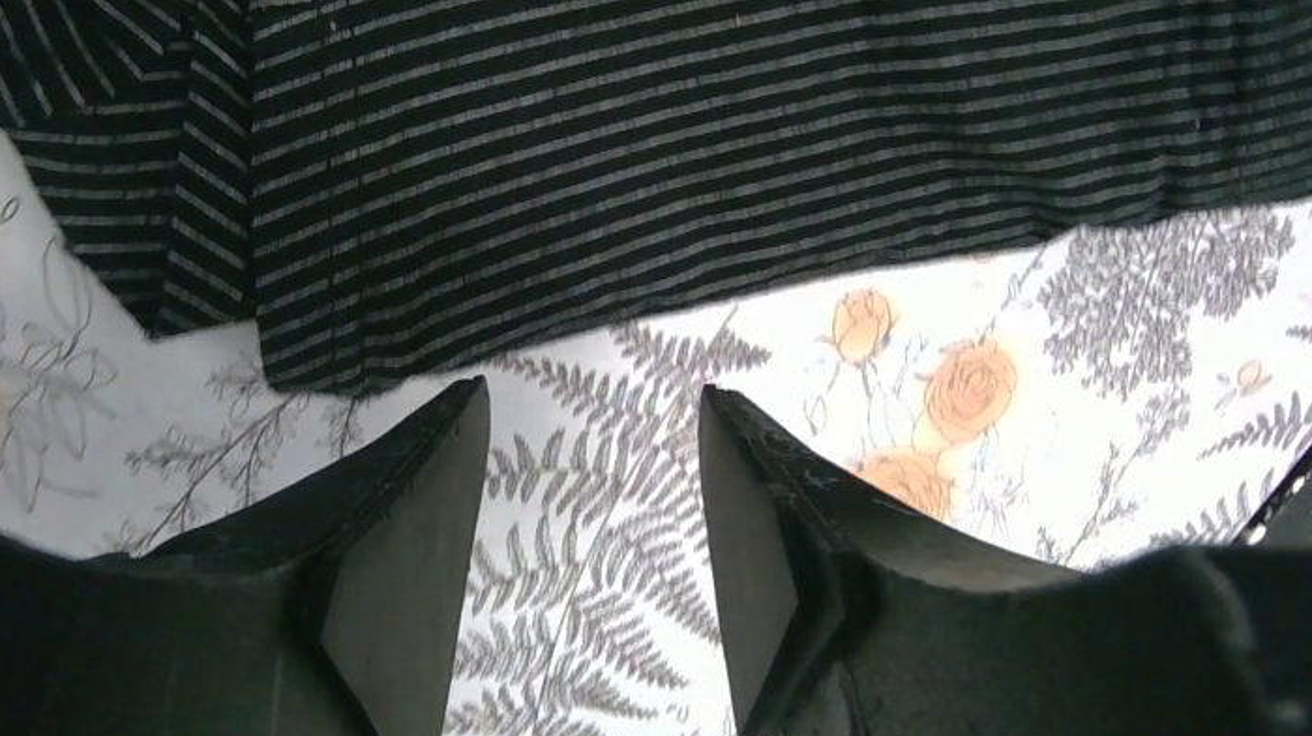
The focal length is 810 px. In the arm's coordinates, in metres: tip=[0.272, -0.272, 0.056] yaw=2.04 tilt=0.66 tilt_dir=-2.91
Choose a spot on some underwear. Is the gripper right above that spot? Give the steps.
Underwear: at (439, 115)
Spot straight below the gripper: (556, 342)
Offset right in the picture ~ -0.025 m
Offset up in the picture ~ 0.052 m
Picture right, in the arm's axes = (cos(yaw), sin(yaw)) = (cos(2.04), sin(2.04)) = (-0.452, 0.892)
Picture up, in the arm's axes = (-sin(yaw), cos(yaw)) = (-0.892, -0.452)
Move = offset right * picture right + offset up * picture up = -0.025 * (-0.452, 0.892) + 0.052 * (-0.892, -0.452) = (-0.035, -0.046) m
New position = tip + move = (0.272, -0.272) + (-0.035, -0.046) = (0.237, -0.318) m
Length of the move = sqrt((-0.035)**2 + (-0.046)**2) = 0.058 m
Lined up (within 0.02 m)? 0.058 >= 0.02, so no
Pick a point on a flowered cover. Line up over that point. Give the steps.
Flowered cover: at (1078, 390)
Spot straight below the gripper: (556, 342)
Offset right in the picture ~ 0.146 m
Offset up in the picture ~ -0.021 m
Picture right, in the arm's axes = (cos(yaw), sin(yaw)) = (cos(2.04), sin(2.04)) = (-0.452, 0.892)
Picture up, in the arm's axes = (-sin(yaw), cos(yaw)) = (-0.892, -0.452)
Move = offset right * picture right + offset up * picture up = 0.146 * (-0.452, 0.892) + (-0.021) * (-0.892, -0.452) = (-0.047, 0.140) m
New position = tip + move = (0.272, -0.272) + (-0.047, 0.140) = (0.225, -0.132) m
Length of the move = sqrt((-0.047)**2 + 0.140**2) = 0.148 m
Lined up to begin with (within 0.02 m)? 0.148 >= 0.02, so no
